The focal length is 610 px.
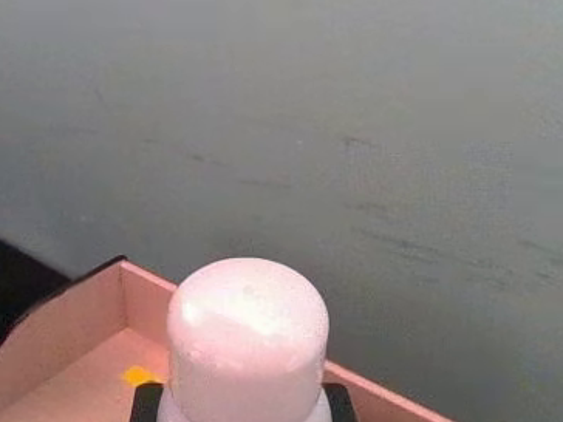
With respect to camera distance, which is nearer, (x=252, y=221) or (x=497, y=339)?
(x=497, y=339)

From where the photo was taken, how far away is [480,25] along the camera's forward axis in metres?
0.305

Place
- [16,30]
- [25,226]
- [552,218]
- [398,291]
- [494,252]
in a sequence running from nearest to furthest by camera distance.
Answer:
[552,218] < [494,252] < [398,291] < [16,30] < [25,226]

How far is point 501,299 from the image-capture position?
357mm

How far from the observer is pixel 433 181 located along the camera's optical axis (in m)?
0.352

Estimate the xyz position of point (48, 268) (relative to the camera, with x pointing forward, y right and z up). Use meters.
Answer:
(0.630, -0.249, -0.062)

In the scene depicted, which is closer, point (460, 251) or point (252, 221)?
point (460, 251)

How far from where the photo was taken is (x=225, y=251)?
1.553 ft

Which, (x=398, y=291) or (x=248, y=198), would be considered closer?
(x=398, y=291)

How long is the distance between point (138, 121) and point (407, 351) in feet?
0.854

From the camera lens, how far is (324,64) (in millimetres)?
359

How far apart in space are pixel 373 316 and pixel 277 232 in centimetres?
8.6

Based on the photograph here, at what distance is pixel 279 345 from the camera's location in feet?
0.388

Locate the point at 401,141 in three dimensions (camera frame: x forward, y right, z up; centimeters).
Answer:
(35.3, 6.7, 3.9)

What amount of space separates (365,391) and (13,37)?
0.426 meters

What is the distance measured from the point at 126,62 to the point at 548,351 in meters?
0.340

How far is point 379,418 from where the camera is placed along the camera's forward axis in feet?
1.011

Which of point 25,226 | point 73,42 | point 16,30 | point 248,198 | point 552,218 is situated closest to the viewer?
point 552,218

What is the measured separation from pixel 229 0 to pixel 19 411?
28.1 cm

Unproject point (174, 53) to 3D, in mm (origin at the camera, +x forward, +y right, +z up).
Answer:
(420, -75, 110)

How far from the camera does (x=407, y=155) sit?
0.354 metres

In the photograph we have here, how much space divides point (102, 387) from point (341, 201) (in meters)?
0.189

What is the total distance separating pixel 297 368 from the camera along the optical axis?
12.0 centimetres
